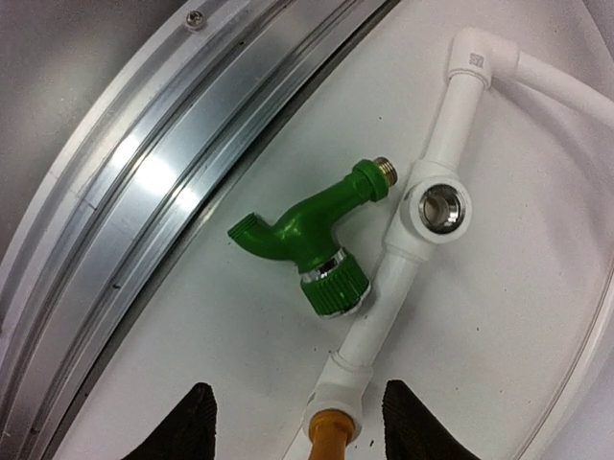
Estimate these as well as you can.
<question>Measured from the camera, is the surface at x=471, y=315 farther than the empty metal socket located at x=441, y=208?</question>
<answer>Yes.</answer>
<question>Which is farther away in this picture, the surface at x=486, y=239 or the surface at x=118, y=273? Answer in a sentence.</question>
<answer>Comparing how far the surface at x=486, y=239 and the surface at x=118, y=273 are from the camera, the farther is the surface at x=486, y=239.</answer>
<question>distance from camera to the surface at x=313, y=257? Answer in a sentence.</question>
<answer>The distance between the lens and the surface at x=313, y=257 is 0.184 m.</answer>
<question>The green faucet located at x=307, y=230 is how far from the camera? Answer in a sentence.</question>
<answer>The distance from the camera to the green faucet located at x=307, y=230 is 0.184 m.</answer>
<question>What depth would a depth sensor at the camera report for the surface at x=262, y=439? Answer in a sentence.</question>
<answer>The picture puts the surface at x=262, y=439 at a depth of 0.233 m.</answer>
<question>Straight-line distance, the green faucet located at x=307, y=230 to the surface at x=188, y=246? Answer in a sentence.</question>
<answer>The Euclidean distance from the green faucet located at x=307, y=230 to the surface at x=188, y=246 measures 0.074 m.</answer>
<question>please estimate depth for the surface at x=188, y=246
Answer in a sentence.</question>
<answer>The z-distance from the camera to the surface at x=188, y=246 is 0.194 m.</answer>
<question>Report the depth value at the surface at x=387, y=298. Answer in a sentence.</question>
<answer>The distance from the camera to the surface at x=387, y=298 comes out to 0.206 m.</answer>
